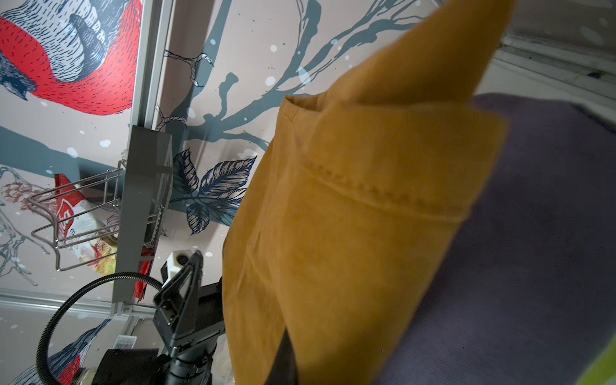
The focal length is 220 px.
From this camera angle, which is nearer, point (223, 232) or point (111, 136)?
point (111, 136)

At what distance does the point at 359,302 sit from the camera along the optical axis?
6.7cm

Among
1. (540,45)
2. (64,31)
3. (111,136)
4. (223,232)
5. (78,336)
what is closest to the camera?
(540,45)

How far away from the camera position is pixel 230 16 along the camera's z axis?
13.57 inches

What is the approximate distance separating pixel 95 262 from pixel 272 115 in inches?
18.71

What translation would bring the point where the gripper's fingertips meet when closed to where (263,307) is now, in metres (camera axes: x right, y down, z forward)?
(-0.024, 0.005, 0.015)

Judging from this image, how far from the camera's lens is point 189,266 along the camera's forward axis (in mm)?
263

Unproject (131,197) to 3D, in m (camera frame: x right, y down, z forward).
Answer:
(-0.259, 0.009, 0.315)

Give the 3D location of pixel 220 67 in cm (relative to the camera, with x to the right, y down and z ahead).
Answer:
(-16.0, -20.5, 38.9)

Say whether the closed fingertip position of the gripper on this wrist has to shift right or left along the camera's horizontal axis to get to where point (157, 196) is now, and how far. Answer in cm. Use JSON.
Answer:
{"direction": "left", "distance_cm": 24.5}

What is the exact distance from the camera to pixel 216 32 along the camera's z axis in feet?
1.166

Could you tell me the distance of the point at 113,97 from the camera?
40.0cm

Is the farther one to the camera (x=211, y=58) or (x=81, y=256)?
(x=81, y=256)

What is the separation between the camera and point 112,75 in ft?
1.236

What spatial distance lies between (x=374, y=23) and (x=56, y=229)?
73.7 centimetres

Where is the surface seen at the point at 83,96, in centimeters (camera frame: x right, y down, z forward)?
(-41.1, -15.9, 39.2)

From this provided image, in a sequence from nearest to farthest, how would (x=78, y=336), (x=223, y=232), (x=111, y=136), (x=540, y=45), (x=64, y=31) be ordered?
(x=540, y=45) < (x=64, y=31) < (x=111, y=136) < (x=223, y=232) < (x=78, y=336)

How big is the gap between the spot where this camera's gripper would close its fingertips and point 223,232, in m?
0.626

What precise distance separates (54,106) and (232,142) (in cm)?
31.5

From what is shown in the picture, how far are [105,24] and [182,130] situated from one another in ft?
0.583

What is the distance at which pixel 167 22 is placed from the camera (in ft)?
0.960

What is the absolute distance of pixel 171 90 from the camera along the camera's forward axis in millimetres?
403

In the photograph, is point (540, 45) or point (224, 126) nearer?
point (540, 45)

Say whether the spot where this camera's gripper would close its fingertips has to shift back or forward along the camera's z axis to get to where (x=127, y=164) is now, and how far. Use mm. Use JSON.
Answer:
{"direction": "forward", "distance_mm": 217}

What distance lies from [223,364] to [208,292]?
0.492ft

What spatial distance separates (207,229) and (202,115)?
339 mm

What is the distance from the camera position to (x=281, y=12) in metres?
0.349
